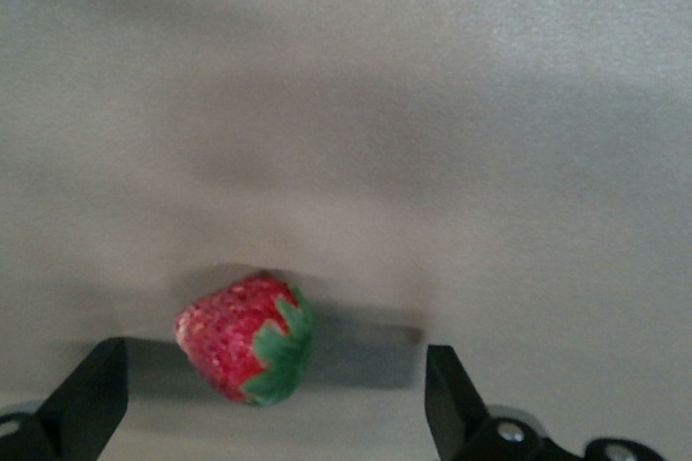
From the viewpoint of this photo, the strawberry is 4.9 in away.
The gripper's vertical error to the strawberry, expressed in its own frame, is 0.9 in up.
